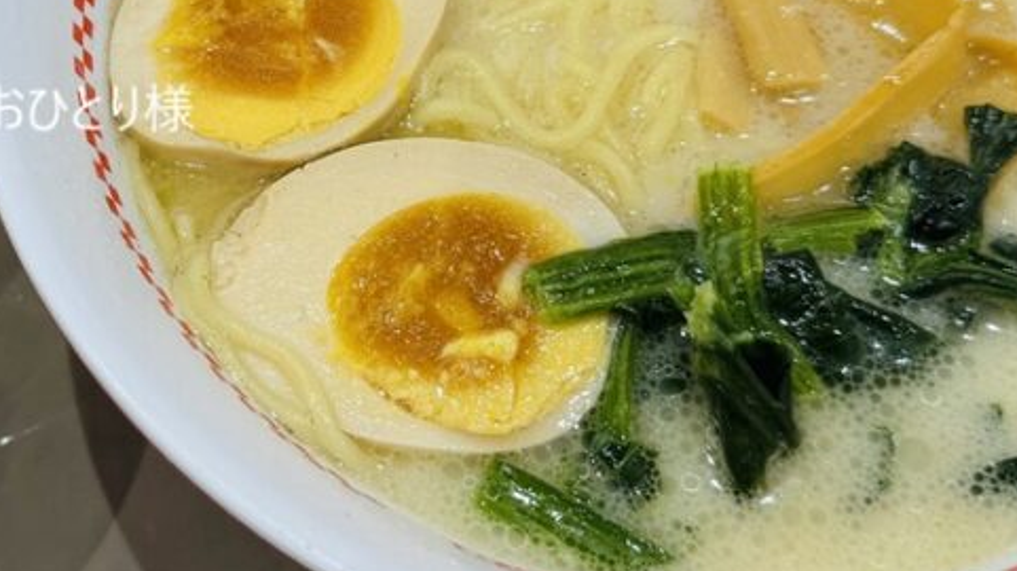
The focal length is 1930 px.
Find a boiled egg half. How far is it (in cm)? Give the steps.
Position in the image: (423, 290)
Edge pixels: (237, 218), (601, 360)
Apparent span = √((601 − 237)² + (360 − 218)²) = 391 px
Actual span ≈ 5.4 cm
Depth = focal length × actual span / apparent span = 1930 × 5.4 / 391 = 26.7 cm
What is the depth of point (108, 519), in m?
0.281
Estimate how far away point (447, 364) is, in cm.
25.7
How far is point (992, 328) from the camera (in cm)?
26.7
